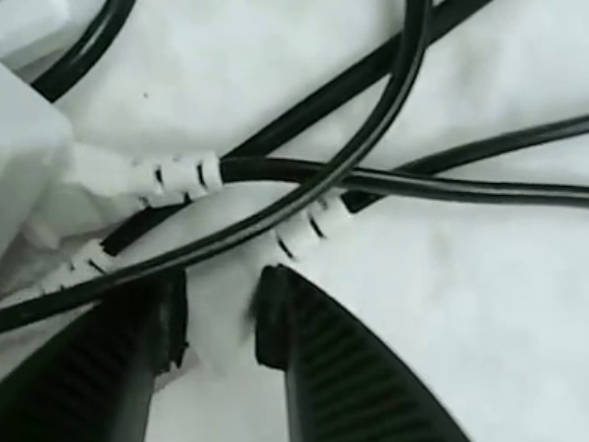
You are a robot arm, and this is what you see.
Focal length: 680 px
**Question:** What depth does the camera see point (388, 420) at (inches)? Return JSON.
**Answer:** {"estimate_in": 3.7}

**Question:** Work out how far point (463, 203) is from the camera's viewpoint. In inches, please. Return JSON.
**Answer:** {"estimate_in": 4.7}

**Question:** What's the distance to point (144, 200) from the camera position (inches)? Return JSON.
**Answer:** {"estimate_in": 4.5}

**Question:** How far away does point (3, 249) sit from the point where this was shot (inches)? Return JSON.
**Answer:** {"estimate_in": 4.5}

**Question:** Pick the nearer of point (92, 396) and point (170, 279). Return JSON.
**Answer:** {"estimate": "point (92, 396)"}

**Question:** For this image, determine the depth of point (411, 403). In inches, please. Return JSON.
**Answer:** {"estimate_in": 3.8}

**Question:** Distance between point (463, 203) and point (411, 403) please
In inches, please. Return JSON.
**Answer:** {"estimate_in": 1.5}

